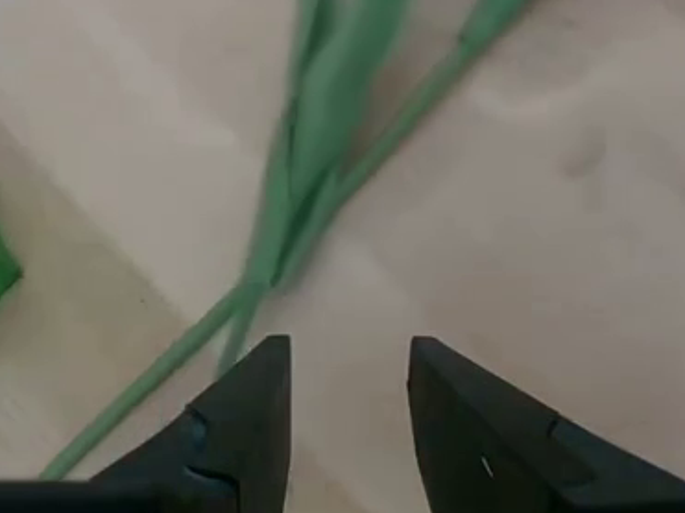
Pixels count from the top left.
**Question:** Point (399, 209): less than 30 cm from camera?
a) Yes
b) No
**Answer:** a

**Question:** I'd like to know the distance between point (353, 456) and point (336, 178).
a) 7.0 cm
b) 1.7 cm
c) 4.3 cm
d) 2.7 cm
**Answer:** a

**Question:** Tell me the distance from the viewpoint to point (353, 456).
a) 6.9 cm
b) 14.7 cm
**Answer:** b

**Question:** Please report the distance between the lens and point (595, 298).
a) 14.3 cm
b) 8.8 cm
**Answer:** a

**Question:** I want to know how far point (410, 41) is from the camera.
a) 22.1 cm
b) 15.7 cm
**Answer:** b

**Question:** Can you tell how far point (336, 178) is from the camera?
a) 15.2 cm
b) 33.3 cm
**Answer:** a

